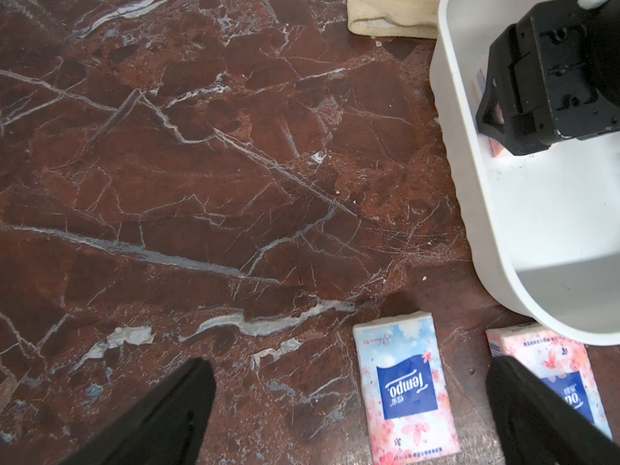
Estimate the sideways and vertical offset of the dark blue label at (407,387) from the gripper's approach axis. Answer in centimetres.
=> Right: 3.5 centimetres / down: 8.1 centimetres
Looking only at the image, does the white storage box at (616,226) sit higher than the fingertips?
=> Yes
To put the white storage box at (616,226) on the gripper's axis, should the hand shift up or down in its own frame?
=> Down
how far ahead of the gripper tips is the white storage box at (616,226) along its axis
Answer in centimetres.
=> 13.6 centimetres
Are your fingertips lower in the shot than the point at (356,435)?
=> No
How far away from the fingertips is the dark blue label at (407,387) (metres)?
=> 0.100 metres
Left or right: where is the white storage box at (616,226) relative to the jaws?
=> Right
